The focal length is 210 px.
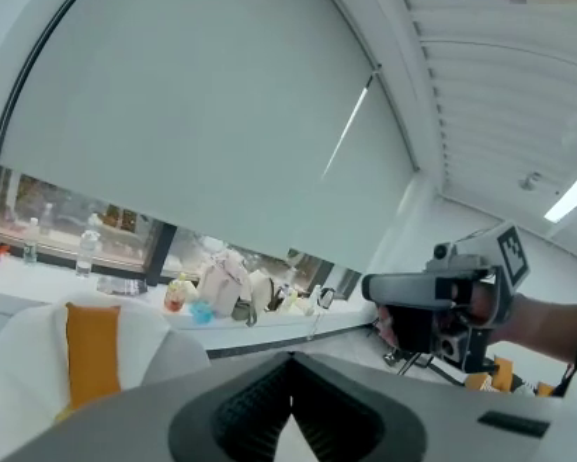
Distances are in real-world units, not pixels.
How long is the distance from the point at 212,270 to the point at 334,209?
1.14 meters

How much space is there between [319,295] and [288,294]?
706 mm

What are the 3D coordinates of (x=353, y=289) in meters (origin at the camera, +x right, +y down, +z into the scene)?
(0.903, 0.817, 2.800)

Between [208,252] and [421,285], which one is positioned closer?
[421,285]

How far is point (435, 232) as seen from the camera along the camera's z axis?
321.5 cm

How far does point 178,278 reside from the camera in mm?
999

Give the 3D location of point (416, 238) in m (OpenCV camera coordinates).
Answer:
(2.185, 0.092, 3.297)

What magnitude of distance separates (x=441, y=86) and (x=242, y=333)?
278.9 cm

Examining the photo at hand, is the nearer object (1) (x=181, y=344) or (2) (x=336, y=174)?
(1) (x=181, y=344)

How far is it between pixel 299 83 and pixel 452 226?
3.44 metres

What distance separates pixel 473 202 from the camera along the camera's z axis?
2.94 m

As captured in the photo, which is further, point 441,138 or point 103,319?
point 441,138

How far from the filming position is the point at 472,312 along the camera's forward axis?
0.14 metres

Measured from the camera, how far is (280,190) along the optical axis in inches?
54.16

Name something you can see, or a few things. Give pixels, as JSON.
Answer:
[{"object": "chair", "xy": [11, 391]}, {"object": "cushion", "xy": [91, 350]}]

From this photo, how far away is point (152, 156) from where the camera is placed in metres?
0.87

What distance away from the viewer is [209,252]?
4.942 feet

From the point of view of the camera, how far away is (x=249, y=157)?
117.2cm
